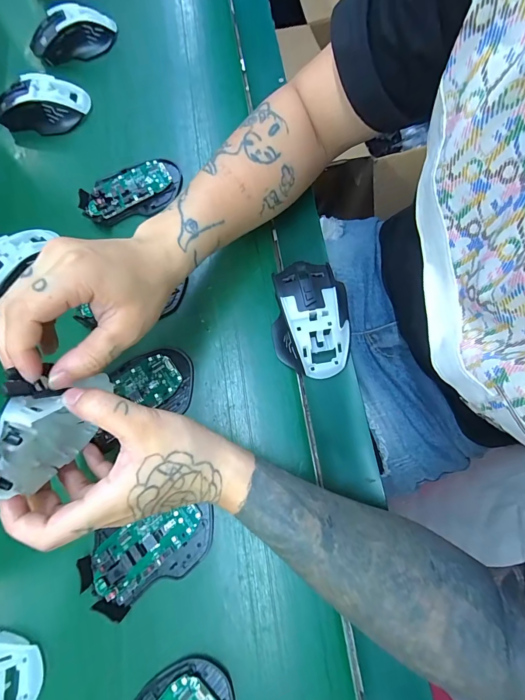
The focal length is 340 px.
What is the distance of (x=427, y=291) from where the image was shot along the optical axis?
33.2 centimetres

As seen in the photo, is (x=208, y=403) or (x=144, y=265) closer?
(x=144, y=265)

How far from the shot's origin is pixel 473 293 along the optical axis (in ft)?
0.855

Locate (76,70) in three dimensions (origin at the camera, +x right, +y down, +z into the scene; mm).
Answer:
(-253, -380, 463)

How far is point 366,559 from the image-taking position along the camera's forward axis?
0.222 metres

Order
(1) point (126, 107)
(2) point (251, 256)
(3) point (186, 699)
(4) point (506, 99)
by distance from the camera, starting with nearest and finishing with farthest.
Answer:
(4) point (506, 99)
(3) point (186, 699)
(2) point (251, 256)
(1) point (126, 107)

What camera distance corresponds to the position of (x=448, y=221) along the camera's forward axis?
27.6 centimetres

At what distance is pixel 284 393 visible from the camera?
1.073ft

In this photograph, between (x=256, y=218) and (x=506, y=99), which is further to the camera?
(x=256, y=218)

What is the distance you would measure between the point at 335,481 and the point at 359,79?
321 mm

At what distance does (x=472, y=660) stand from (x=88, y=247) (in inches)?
13.56

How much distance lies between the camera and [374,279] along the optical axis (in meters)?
0.480

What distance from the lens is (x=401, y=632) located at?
20.9cm

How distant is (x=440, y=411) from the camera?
443 mm

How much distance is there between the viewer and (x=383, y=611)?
0.213 meters

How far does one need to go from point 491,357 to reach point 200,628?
0.308m

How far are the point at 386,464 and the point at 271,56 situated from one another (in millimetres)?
565

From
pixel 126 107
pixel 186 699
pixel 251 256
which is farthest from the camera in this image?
pixel 126 107

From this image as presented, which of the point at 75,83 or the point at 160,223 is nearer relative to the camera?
the point at 160,223

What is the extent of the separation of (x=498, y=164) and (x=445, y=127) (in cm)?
4.8

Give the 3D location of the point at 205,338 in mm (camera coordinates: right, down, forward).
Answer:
(-58, -12, 346)

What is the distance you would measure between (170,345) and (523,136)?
1.004 ft

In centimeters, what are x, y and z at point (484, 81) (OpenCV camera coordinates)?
(13.1, -15.8, 20.1)
